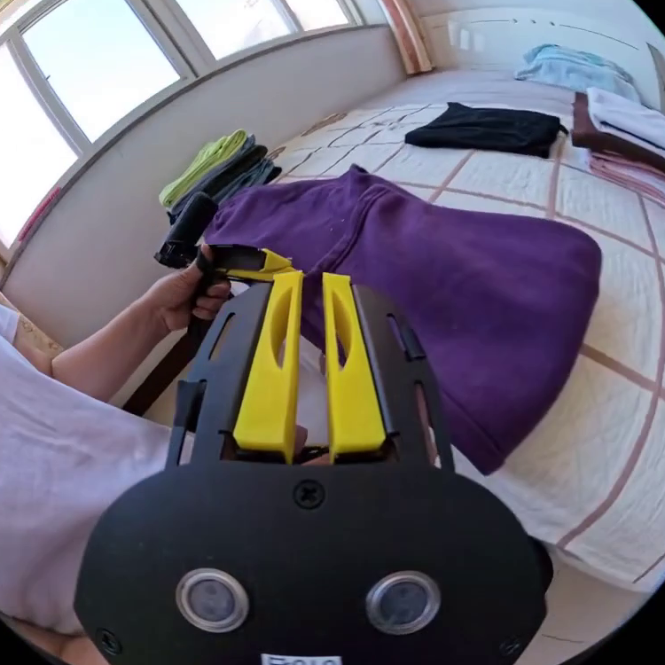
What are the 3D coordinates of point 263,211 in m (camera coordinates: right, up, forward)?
(-0.121, 0.215, 0.400)

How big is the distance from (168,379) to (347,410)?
1.353 metres

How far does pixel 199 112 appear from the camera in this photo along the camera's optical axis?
62.0 cm

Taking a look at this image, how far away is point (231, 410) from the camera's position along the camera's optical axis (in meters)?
0.066

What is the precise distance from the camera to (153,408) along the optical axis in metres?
1.086

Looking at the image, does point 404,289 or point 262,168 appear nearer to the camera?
point 404,289

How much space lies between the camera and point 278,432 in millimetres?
63

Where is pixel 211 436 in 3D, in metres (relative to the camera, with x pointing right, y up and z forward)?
(-0.032, -0.029, 0.059)

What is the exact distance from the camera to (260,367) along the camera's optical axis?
7.7cm

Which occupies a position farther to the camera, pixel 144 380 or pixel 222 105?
pixel 144 380

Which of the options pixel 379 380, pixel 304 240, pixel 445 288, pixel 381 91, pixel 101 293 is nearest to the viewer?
pixel 379 380

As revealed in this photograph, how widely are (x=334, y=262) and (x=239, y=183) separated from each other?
52.8 centimetres

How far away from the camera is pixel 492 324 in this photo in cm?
16.3

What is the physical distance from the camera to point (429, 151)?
392 mm

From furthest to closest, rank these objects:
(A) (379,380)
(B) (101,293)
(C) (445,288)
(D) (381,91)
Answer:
1. (D) (381,91)
2. (B) (101,293)
3. (C) (445,288)
4. (A) (379,380)

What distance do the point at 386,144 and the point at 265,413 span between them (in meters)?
0.640

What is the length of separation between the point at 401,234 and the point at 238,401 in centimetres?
21.4

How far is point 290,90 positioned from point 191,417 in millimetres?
1303

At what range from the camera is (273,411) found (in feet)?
0.220

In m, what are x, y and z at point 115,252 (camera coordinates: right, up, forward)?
(-0.826, 0.289, 0.689)

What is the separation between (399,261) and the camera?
21.3 cm

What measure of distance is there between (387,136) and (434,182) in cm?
31.6

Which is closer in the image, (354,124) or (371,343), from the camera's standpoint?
(371,343)
